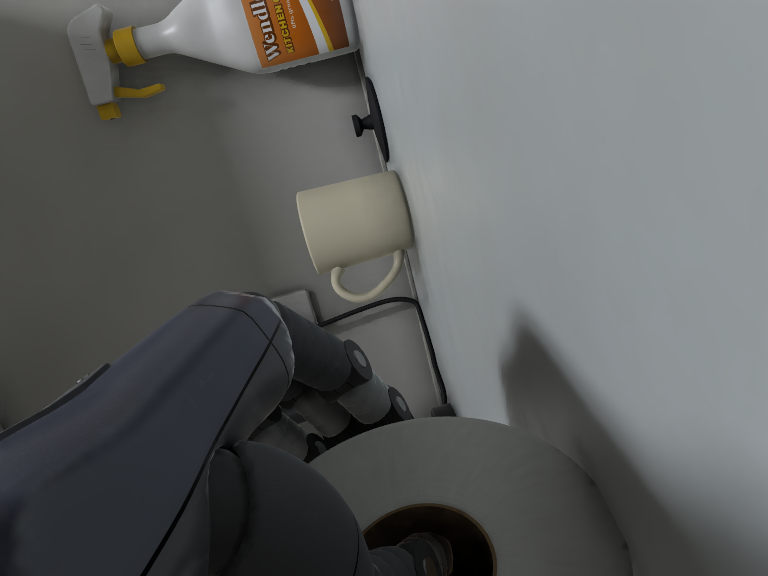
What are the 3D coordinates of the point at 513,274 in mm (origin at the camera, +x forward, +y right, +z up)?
(181, 44, 5)

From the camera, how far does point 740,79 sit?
61 millimetres

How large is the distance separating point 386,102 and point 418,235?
113mm

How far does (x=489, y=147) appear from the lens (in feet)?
0.558

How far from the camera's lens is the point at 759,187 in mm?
62

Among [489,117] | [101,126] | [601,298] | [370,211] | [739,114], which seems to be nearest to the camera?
[739,114]

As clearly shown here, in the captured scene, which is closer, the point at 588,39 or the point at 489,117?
the point at 588,39

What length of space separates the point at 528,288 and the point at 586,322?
0.042 meters

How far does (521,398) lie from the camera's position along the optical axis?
219 millimetres

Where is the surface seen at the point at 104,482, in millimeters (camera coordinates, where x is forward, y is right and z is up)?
(73, -38, -27)

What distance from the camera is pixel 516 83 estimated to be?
5.18 inches

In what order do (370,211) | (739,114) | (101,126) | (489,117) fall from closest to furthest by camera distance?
(739,114) < (489,117) < (370,211) < (101,126)

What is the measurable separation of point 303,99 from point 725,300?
570 millimetres

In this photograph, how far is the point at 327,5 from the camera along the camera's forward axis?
495 mm

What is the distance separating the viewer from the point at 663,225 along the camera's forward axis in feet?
0.275

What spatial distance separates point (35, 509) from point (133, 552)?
0.013m

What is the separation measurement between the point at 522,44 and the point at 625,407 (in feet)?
0.276

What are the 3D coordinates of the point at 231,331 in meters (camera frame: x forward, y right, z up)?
(0.117, -0.033, -0.010)

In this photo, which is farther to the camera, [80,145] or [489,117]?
[80,145]

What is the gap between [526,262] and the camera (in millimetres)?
162

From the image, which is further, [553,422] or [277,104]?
[277,104]

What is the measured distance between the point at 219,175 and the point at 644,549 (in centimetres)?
56.7

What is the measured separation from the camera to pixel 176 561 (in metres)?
0.074
